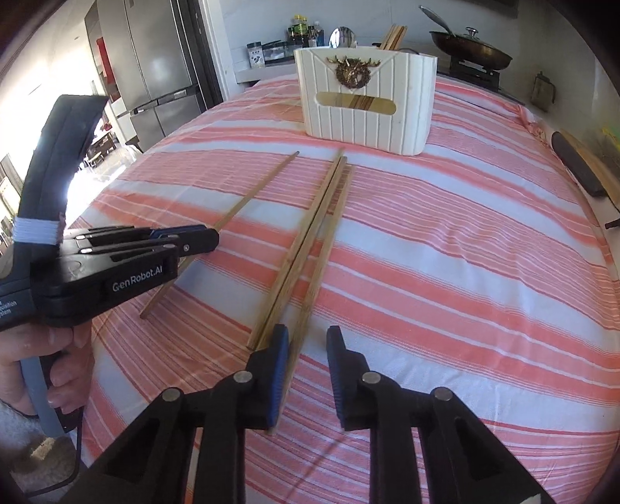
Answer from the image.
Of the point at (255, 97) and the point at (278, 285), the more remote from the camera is the point at (255, 97).
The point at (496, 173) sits 20.6 cm from the camera.
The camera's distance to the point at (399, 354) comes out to 11.9 cm.
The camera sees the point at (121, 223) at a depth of 23.0 cm.
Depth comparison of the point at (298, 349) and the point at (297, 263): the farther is the point at (297, 263).
